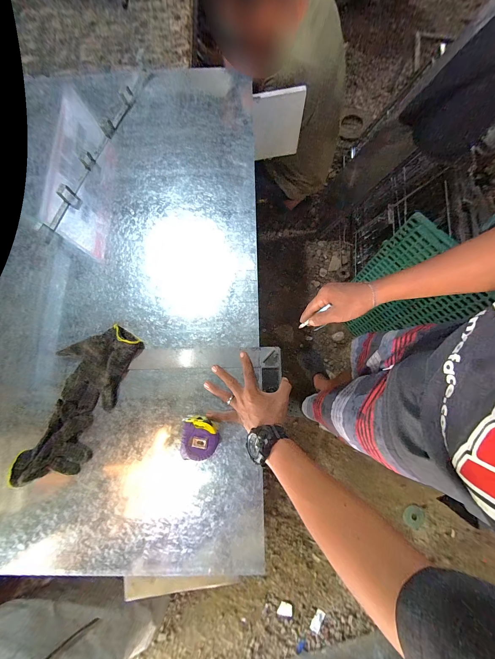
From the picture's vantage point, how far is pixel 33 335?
54.5 cm

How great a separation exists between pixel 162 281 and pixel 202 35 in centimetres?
112.3

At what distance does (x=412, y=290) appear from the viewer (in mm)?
375

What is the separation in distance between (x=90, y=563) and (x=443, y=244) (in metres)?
1.21

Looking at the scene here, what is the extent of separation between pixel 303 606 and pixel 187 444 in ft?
4.03

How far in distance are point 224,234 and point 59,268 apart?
15.61 inches

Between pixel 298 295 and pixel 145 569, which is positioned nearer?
pixel 145 569

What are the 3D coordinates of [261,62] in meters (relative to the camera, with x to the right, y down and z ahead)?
(0.056, -1.055, 0.956)

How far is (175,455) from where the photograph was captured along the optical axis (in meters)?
0.48

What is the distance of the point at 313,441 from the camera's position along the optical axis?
3.979 ft

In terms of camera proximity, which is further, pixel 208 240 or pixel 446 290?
pixel 208 240

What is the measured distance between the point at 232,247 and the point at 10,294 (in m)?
0.53

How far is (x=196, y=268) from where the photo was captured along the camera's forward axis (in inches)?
22.33

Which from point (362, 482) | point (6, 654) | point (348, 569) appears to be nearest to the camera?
point (348, 569)

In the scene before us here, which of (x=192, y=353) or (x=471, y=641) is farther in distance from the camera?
(x=192, y=353)

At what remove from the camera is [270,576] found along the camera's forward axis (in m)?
1.09

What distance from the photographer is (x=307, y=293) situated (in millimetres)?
1360

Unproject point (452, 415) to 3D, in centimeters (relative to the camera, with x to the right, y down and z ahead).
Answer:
(25.2, 10.6, 29.7)

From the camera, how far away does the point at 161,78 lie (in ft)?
2.21

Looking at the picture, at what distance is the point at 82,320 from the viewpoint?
546mm

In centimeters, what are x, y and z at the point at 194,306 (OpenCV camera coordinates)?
(-12.0, -5.3, 54.4)

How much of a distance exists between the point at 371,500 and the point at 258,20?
193.3 cm

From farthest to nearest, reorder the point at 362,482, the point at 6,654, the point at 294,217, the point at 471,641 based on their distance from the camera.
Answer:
1. the point at 294,217
2. the point at 362,482
3. the point at 6,654
4. the point at 471,641
